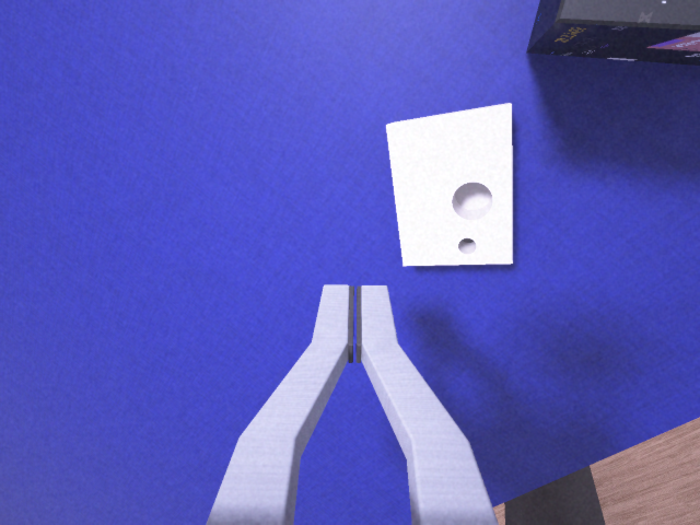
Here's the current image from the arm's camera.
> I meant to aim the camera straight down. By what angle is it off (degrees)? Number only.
31
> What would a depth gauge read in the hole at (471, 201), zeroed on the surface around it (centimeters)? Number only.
2
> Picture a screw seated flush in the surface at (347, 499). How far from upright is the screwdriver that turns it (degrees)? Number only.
0
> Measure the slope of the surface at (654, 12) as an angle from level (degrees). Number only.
0
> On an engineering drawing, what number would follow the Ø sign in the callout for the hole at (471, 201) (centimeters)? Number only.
2
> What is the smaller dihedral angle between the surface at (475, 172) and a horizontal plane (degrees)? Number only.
0
